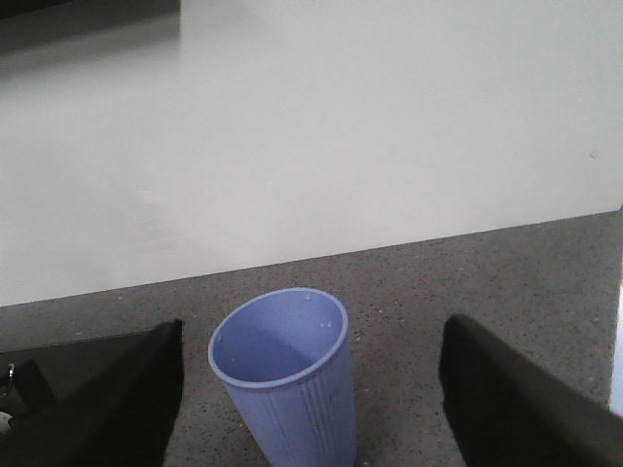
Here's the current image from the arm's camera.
How far away does pixel (76, 44) sit from the point where this was shot? -> 0.467 m
How far away does pixel (504, 68) sit from the point where this was shot? -> 0.450 m
How far away does pixel (515, 134) sit from the point where this was shot? -> 0.480 m
